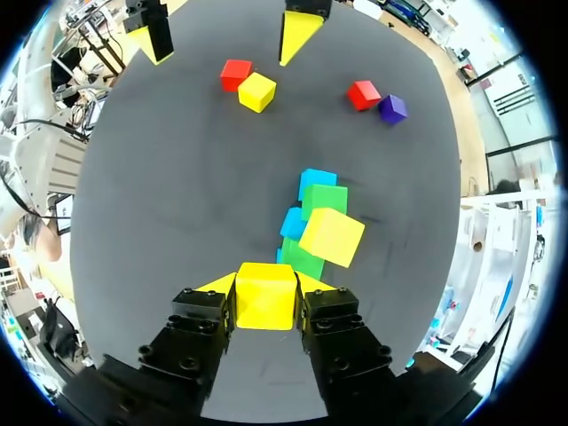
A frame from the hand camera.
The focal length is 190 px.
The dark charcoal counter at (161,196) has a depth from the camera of eighteen centimetres.
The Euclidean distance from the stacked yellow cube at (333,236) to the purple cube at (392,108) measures twenty-one centimetres.
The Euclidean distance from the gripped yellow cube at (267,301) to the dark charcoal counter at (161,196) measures seventeen centimetres.
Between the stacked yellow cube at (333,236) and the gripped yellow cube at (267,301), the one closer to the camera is the gripped yellow cube.
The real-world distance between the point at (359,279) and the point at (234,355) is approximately nineteen centimetres.
